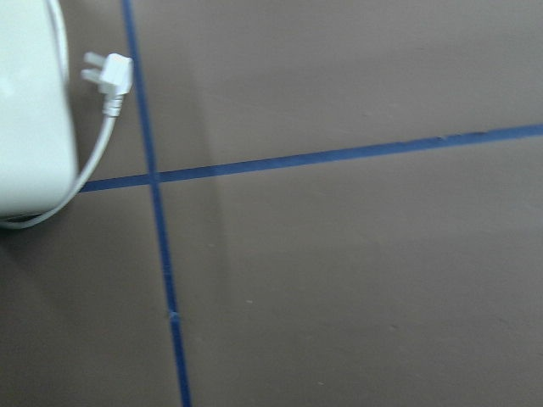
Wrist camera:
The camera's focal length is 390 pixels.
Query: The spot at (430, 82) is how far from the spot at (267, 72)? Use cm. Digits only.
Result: 14.3
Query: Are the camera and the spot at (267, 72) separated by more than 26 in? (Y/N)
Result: N.
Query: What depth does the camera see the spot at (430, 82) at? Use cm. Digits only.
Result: 34.0
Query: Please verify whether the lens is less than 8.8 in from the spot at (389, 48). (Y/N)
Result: N.
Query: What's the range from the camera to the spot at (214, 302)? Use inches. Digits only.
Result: 14.9
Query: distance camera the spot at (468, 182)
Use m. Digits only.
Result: 0.340
